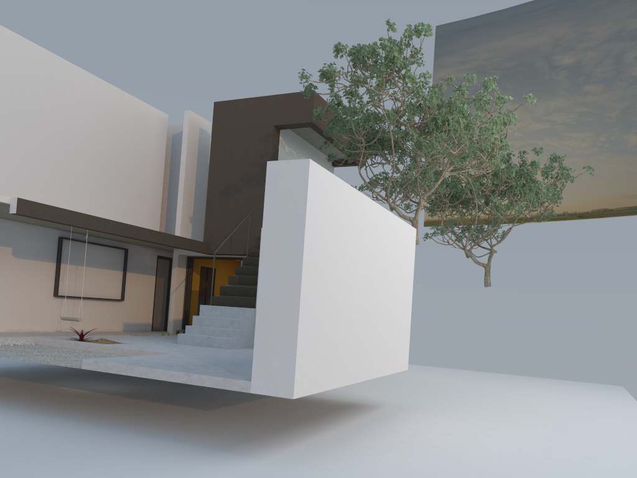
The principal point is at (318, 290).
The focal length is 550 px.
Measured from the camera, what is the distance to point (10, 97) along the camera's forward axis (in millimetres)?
10609

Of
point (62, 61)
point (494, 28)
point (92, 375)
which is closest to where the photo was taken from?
point (92, 375)

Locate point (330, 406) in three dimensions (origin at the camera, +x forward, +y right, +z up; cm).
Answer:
(886, 19, -186)

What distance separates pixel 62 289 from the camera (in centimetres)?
1188

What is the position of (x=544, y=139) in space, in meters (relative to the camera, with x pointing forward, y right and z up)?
(21.07, 8.67, 5.82)

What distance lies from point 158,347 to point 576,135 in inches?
706

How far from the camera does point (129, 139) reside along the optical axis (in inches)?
531

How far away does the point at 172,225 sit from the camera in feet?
50.1

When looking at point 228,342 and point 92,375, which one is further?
point 92,375

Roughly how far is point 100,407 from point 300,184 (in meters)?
4.38

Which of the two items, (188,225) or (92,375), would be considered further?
(188,225)

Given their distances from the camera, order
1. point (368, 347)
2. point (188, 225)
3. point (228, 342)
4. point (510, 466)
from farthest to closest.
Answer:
point (188, 225)
point (228, 342)
point (368, 347)
point (510, 466)

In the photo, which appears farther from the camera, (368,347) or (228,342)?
(228,342)

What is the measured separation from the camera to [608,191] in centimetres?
1935

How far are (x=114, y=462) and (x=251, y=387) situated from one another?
1424 mm

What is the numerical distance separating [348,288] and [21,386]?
226 inches

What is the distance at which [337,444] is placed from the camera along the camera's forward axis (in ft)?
20.6

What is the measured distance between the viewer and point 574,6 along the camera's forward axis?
67.9ft

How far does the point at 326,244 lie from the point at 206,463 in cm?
251

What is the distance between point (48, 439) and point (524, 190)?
14.8 m

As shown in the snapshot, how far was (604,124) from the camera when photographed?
19.6 meters

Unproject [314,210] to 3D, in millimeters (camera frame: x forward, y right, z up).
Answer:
(5561, -41, 819)

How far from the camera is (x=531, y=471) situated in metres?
5.70
